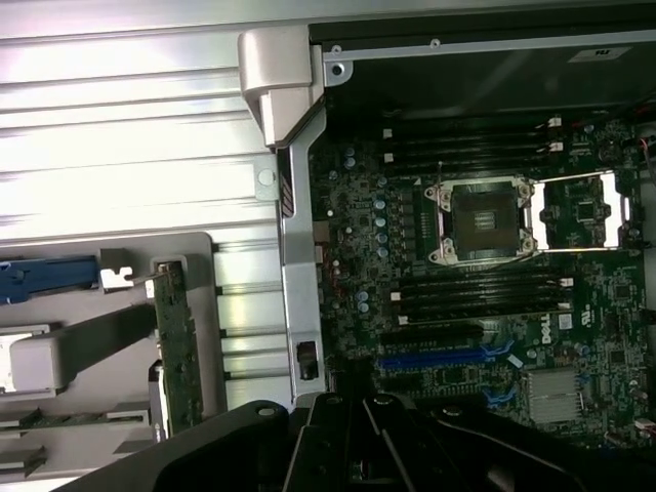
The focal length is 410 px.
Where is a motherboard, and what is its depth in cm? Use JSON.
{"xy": [479, 243], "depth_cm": 35.2}
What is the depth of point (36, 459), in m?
0.360
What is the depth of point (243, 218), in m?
0.372
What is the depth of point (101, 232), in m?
0.371
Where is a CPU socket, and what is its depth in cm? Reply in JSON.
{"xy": [482, 217], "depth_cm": 35.2}
